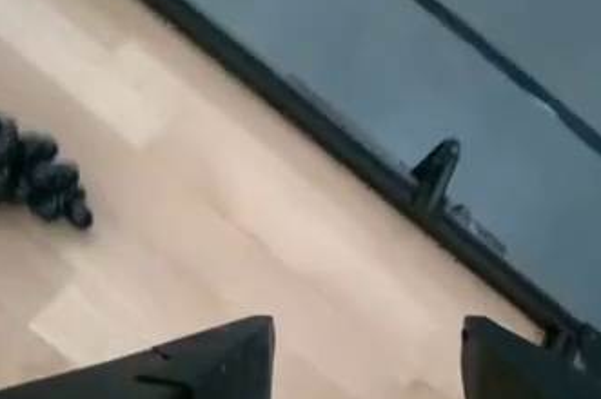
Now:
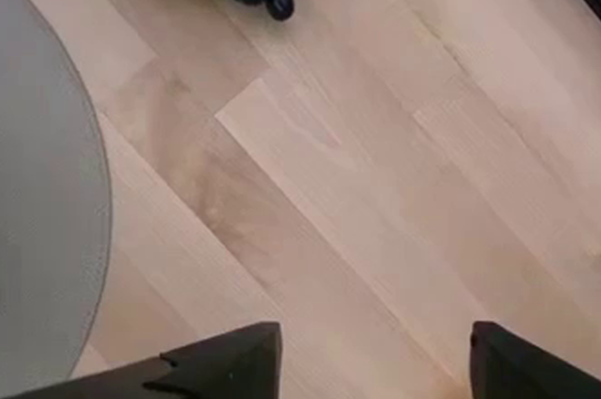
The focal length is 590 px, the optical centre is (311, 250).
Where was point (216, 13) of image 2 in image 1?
[21, 233]
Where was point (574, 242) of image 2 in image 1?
[386, 378]
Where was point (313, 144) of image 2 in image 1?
[130, 336]
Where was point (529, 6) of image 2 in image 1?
[306, 185]
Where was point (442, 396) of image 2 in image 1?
out of view
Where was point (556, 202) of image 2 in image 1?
[363, 346]
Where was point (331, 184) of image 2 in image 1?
hidden
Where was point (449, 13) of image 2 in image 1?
[239, 201]
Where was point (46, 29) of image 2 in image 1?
out of view
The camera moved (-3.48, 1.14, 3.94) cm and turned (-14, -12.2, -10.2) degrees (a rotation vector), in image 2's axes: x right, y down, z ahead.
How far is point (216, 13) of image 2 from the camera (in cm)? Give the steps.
In image 1: (21, 233)
Lens distortion: small
With the camera's turn undone = (21, 233) rotated by (14, 12.2, 10.2) degrees = (174, 52)
Parallax in x = 174 - 216 = -42 px
Pixels from centre = 174 - 311 = -137 px
Depth = (focal length × move right - pixels from centre × move ahead) / parallax = (590 × (-3.48) - (-137) × 3.94) / (-42) = (-2053.2 - (-539.78)) / (-42) = -1513.42 / (-42) = 36.0 cm
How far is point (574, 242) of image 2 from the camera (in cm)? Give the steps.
In image 1: (386, 378)
Lens distortion: small
With the camera's turn undone = (386, 378) rotated by (14, 12.2, 10.2) degrees = (503, 257)
Parallax in x = 503 - 574 = -71 px
Pixels from centre = 503 - 311 = 192 px
Depth = (focal length × move right - pixels from centre × move ahead) / parallax = (590 × (-3.48) - 192 × 3.94) / (-71) = (-2053.2 - 756.48) / (-71) = -2809.68 / (-71) = 39.6 cm
